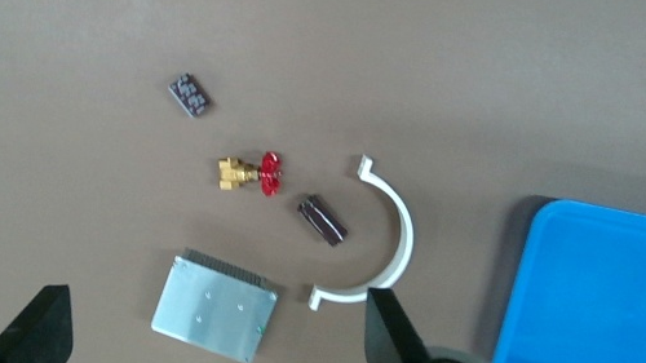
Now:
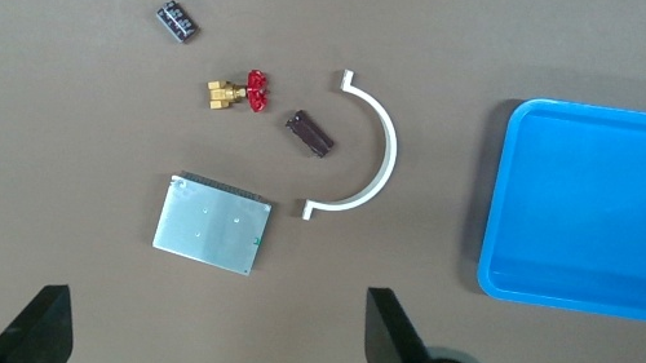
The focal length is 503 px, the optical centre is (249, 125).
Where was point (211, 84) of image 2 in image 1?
[222, 163]
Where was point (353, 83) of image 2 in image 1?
[371, 171]
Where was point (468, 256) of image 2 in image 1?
[481, 354]
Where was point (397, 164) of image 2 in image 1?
[412, 257]
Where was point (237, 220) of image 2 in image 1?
[241, 307]
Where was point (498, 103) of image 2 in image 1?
[521, 199]
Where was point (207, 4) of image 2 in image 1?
[223, 78]
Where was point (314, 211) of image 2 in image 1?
[322, 301]
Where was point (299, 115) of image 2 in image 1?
[312, 201]
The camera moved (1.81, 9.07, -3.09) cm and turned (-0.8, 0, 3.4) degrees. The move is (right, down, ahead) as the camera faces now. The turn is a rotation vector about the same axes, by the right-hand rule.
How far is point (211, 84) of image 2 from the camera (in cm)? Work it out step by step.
Match in image 1: (222, 163)
Lens distortion: small
Without the rotation = (222, 163) rotated by (0.8, 0, -3.4) degrees = (224, 157)
Shift in y = 157 - 84 = 73 px
Pixels from centre = 157 - 125 = 32 px
Depth = (focal length * move down - pixels from centre * move ahead) / shift = (503 * 9.07 - 32 * (-3.09)) / 73 = (4562.21 - (-98.88)) / 73 = 4661.09 / 73 = 63.9 cm
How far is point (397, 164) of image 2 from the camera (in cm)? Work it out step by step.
Match in image 1: (412, 257)
Lens distortion: small
Without the rotation = (412, 257) rotated by (0.8, 0, -3.4) degrees = (419, 240)
Shift in y = 240 - 164 = 76 px
Pixels from centre = 240 - 125 = 115 px
Depth = (focal length * move down - pixels from centre * move ahead) / shift = (503 * 9.07 - 115 * (-3.09)) / 76 = (4562.21 - (-355.35)) / 76 = 4917.56 / 76 = 64.7 cm
